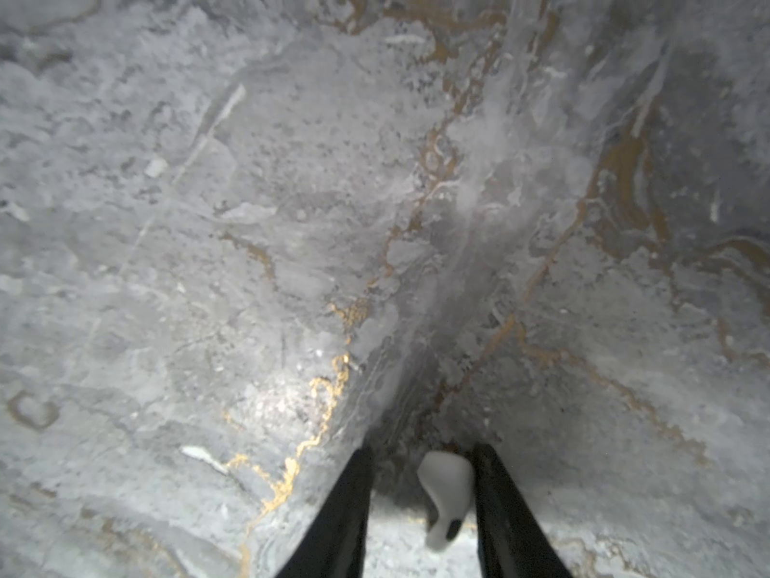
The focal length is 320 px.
Prompt: Would you say the white earbud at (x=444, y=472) is less than 2 centimeters from the gripper's fingertips?
Response: yes

